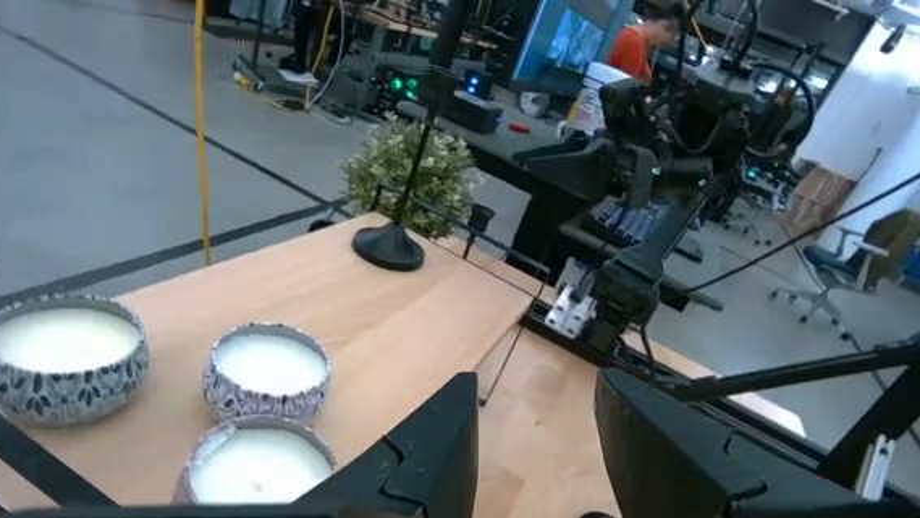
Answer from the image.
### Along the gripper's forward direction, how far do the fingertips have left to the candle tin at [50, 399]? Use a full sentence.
The axial distance from the jaws to the candle tin at [50, 399] is 0.093 m.

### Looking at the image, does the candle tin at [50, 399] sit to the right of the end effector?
Nope.

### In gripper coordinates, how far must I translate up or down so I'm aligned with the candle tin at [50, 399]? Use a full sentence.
The TCP, moving up or down in the tool frame to center on the candle tin at [50, 399], needs to go 0.059 m down.

